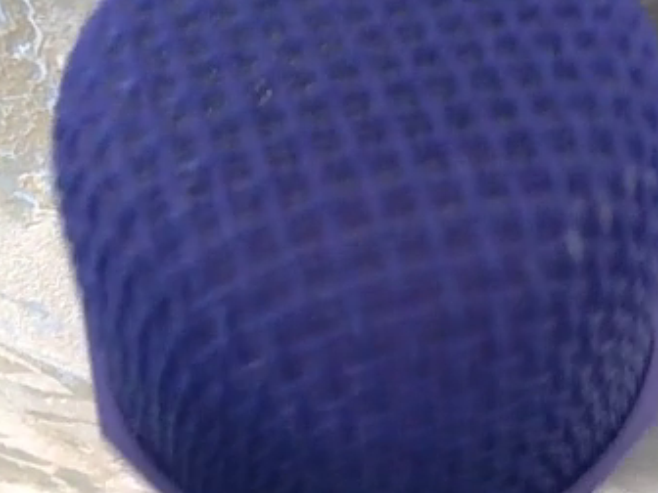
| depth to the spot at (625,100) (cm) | 5.4 |
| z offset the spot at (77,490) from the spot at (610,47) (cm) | 18.9 |
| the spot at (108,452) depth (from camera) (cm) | 20.8 |
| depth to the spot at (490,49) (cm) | 5.4 |
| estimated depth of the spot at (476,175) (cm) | 5.2 |
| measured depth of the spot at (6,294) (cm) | 15.6 |
